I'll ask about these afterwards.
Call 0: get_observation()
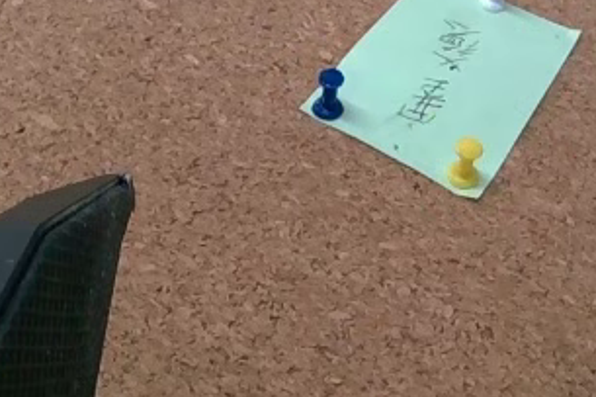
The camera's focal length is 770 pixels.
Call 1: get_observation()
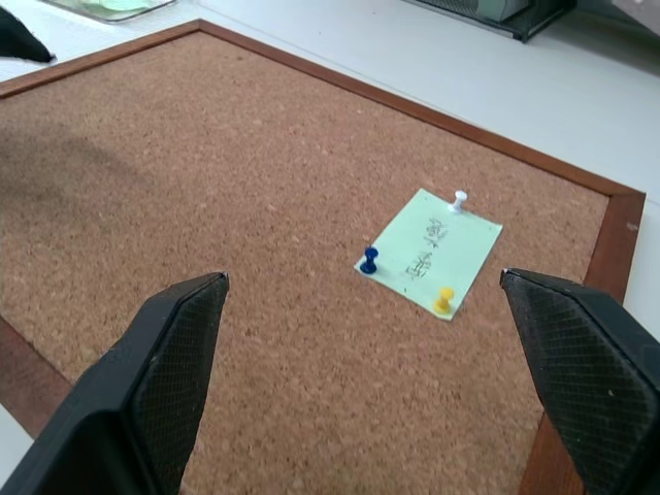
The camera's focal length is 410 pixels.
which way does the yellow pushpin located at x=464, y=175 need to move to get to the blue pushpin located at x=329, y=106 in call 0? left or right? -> Left
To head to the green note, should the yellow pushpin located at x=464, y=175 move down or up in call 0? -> Up
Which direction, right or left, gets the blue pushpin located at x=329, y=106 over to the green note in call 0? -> Right
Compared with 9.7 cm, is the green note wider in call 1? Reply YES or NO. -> NO
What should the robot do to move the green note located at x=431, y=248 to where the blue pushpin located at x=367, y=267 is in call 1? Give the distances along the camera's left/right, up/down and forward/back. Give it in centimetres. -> Left: 3.4 cm; down: 0.9 cm; back: 1.3 cm
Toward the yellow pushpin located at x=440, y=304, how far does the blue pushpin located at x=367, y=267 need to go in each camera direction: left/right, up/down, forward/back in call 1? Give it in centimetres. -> Right: 3.1 cm; down: 1.6 cm; back: 1.3 cm
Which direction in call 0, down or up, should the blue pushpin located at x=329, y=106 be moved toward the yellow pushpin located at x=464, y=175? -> Down
